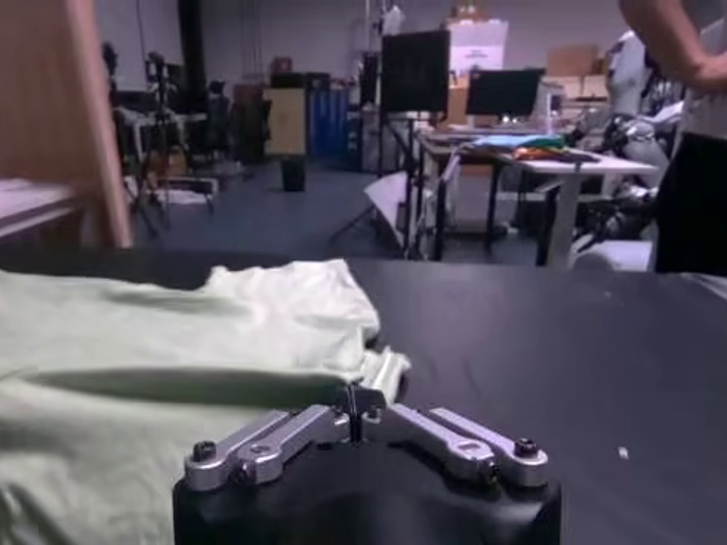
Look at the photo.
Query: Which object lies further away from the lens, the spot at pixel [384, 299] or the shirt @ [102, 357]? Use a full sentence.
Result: Checking the spot at pixel [384, 299] against the shirt @ [102, 357], the farther from the camera turns out to be the spot at pixel [384, 299].
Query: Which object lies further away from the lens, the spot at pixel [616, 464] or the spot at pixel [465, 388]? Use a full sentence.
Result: Checking the spot at pixel [616, 464] against the spot at pixel [465, 388], the farther from the camera turns out to be the spot at pixel [465, 388].
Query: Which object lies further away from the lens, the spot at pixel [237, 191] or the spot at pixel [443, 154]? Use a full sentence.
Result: Checking the spot at pixel [237, 191] against the spot at pixel [443, 154], the farther from the camera turns out to be the spot at pixel [237, 191].
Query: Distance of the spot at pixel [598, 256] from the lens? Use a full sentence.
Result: The photo places the spot at pixel [598, 256] at a depth of 2.60 meters.
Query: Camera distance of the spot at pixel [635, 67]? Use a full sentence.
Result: Seen from the camera, the spot at pixel [635, 67] lies at a depth of 2.42 meters.
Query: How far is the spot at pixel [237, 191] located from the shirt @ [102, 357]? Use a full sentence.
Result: The actual distance between the spot at pixel [237, 191] and the shirt @ [102, 357] is close to 5.11 meters.
